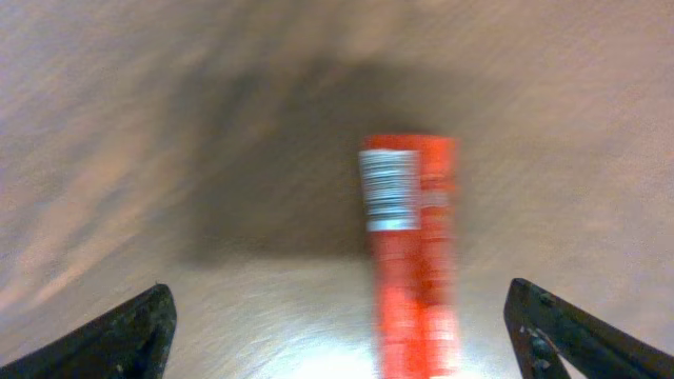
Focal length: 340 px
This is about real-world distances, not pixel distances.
Input: Quick check: how far is the point at (x=104, y=334) from the point at (x=389, y=207)? Use a full sentence.
Output: The point at (x=104, y=334) and the point at (x=389, y=207) are 9.9 cm apart.
Input: Estimate how far from the lens the point at (x=461, y=330) is. Use a full sentence.
Output: The camera is separated from the point at (x=461, y=330) by 14.4 cm.
Input: How far does the point at (x=292, y=152) lie from the point of view of this shot? Use a full sentence.
Output: Along the camera's viewing axis, the point at (x=292, y=152) is 15.2 cm out.
Input: Guess how far the point at (x=389, y=207) is from the lens. Tell me briefly.
Output: The point at (x=389, y=207) sits 13.7 cm from the camera.
Input: Would you say the point at (x=199, y=294) sits under 10 cm away from the camera?
Output: No
Input: I want to know how far the point at (x=104, y=334) is from the camera. Tell me briefly.
Output: The depth of the point at (x=104, y=334) is 6.8 cm.
